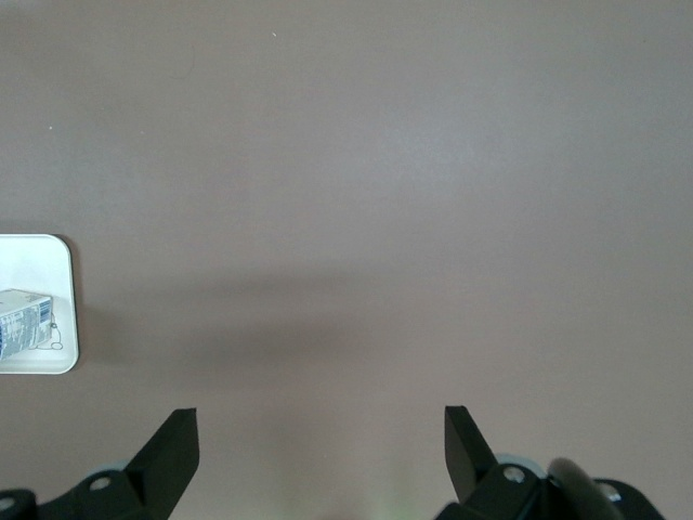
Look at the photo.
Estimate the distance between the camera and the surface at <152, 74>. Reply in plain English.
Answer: It's about 23.6 in away.
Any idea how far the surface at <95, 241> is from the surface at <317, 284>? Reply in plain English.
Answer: ~13.6 in
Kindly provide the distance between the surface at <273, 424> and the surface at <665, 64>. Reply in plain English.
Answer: It's about 30.4 in.
